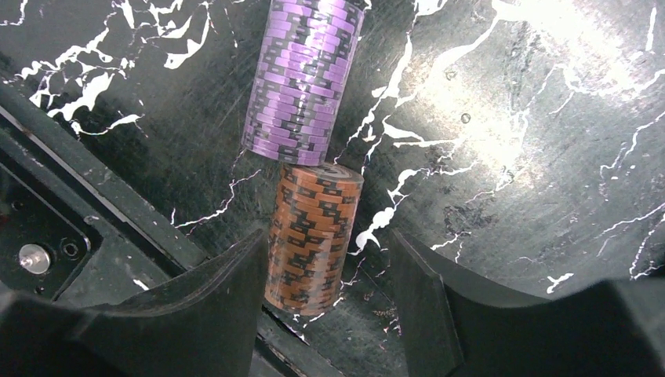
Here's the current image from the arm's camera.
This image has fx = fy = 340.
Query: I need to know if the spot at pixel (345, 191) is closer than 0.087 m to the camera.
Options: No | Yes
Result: No
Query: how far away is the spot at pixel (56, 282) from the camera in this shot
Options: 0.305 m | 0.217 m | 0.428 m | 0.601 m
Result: 0.217 m
